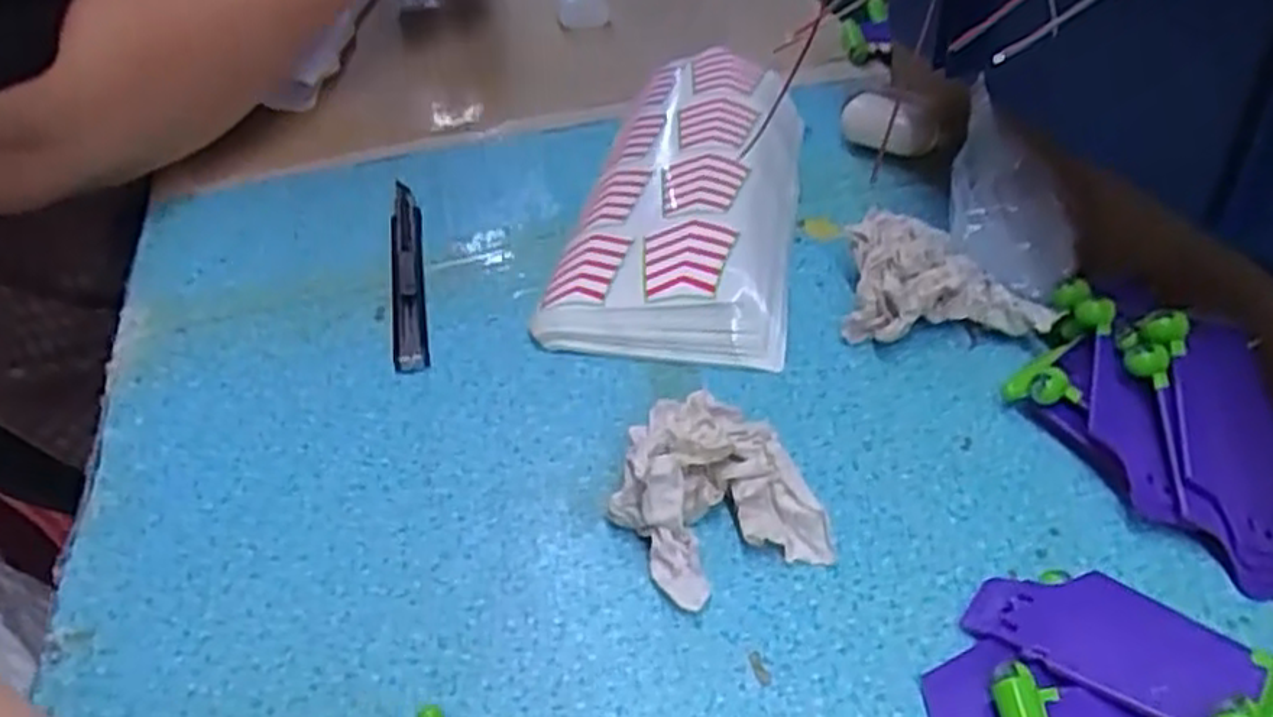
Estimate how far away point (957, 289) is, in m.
0.395
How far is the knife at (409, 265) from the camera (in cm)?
47.1
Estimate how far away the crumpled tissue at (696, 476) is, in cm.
33.6
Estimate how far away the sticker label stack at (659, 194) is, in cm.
48.8
